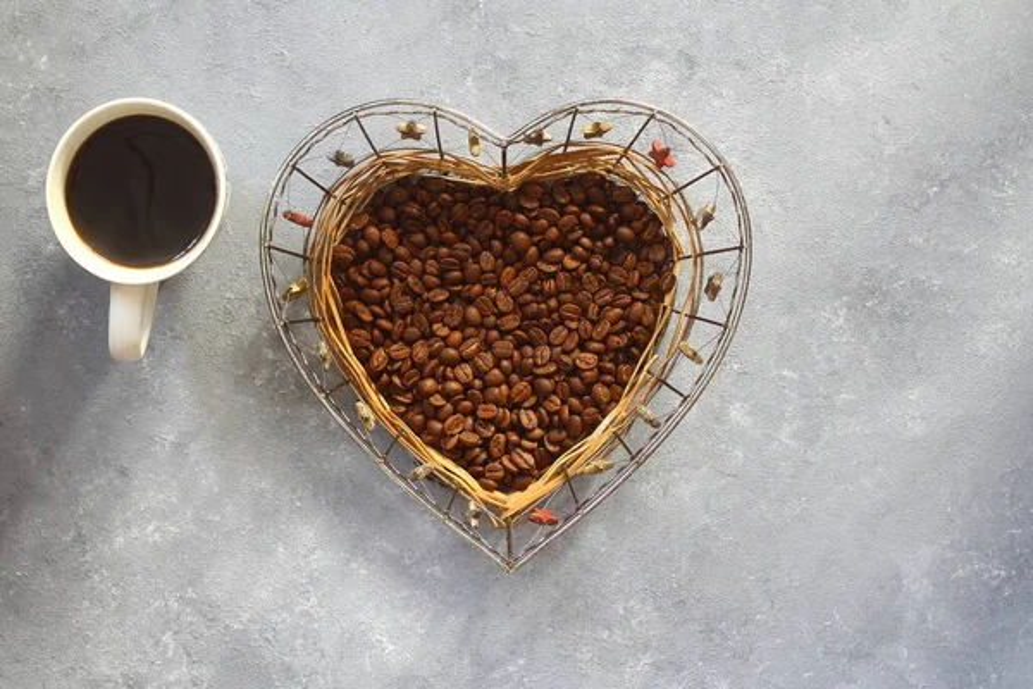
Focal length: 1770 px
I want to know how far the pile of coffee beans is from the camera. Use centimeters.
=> Around 83.6cm.
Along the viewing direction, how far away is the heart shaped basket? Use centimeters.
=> The heart shaped basket sits about 83.4cm away.
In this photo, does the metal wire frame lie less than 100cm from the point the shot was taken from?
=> Yes.
